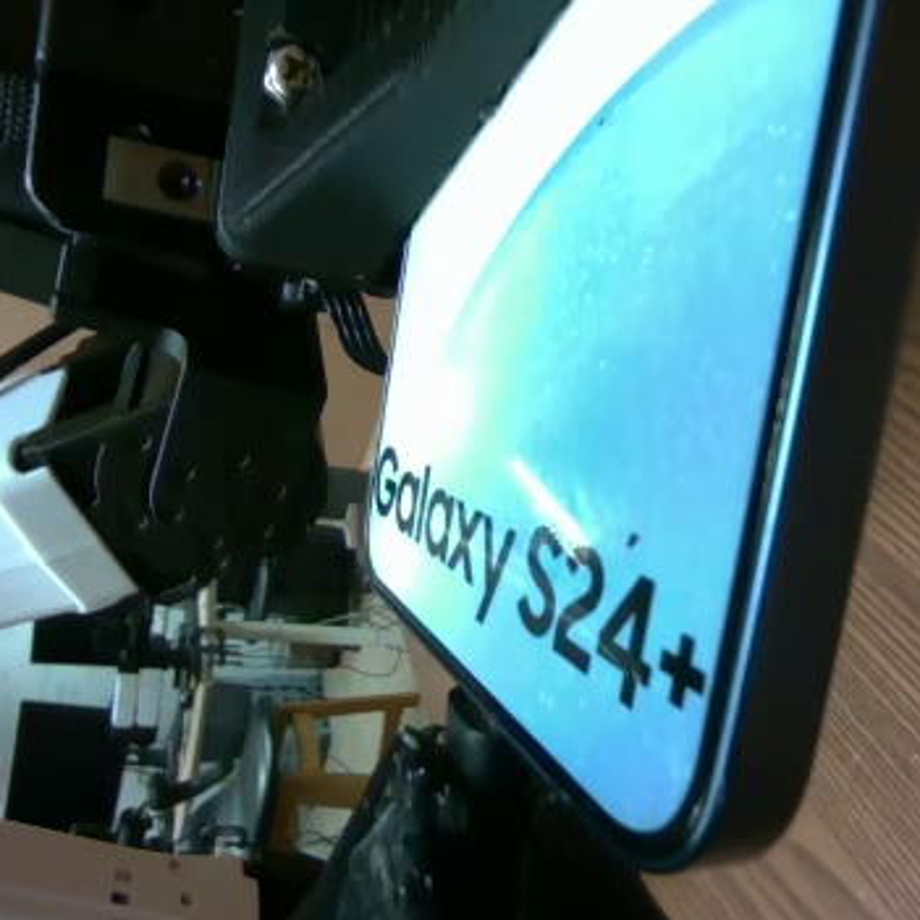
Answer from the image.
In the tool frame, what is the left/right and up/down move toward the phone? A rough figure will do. 1 cm to the right and 6 cm up
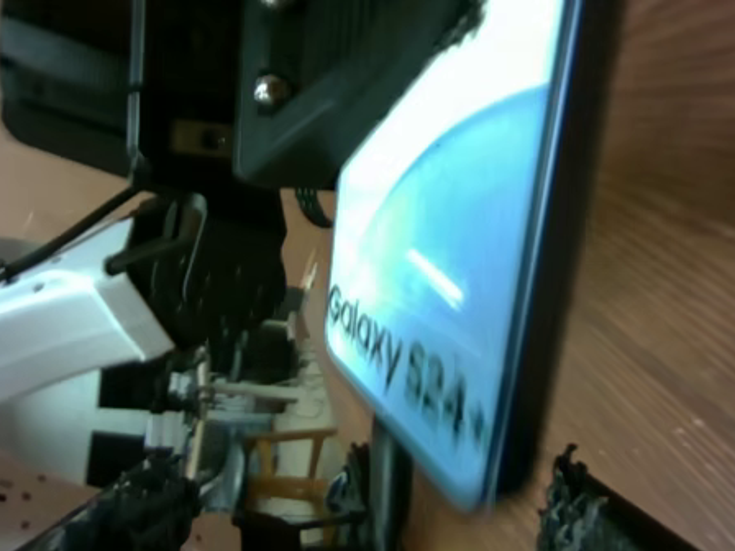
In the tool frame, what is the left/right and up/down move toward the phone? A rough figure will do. 1 cm to the right and 6 cm up
